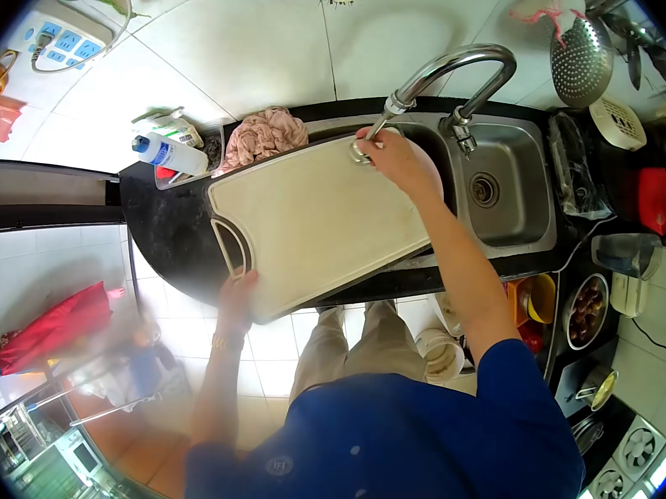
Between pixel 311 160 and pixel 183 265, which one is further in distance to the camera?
pixel 183 265

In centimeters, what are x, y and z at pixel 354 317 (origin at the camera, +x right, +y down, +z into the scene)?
(11.3, 36.3, 133.9)

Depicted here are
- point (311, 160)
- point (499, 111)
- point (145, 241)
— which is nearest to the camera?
point (311, 160)

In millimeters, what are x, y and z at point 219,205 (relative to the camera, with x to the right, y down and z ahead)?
(-218, -86, 455)

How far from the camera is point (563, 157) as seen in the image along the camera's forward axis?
17.95 inches

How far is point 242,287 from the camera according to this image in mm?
445

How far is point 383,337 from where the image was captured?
65.8 cm

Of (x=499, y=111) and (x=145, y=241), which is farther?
(x=145, y=241)

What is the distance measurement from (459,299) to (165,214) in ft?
2.364

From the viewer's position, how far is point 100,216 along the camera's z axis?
141.3 centimetres

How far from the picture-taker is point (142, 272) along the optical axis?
4.881ft

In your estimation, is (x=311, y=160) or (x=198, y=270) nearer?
(x=311, y=160)

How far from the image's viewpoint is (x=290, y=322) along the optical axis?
1.440 m

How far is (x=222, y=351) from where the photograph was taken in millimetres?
407

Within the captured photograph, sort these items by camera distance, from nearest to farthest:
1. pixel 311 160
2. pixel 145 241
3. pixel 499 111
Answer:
pixel 311 160
pixel 499 111
pixel 145 241

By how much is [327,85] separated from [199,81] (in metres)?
0.263

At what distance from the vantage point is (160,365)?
4.581 feet

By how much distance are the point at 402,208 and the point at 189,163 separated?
0.499 metres

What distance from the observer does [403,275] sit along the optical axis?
0.563 metres

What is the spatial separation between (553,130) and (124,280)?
2506 mm

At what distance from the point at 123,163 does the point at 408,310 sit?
1.567 meters

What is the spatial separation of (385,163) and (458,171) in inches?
9.97

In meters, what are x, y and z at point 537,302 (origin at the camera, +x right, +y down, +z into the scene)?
(0.874, 0.220, 0.822)
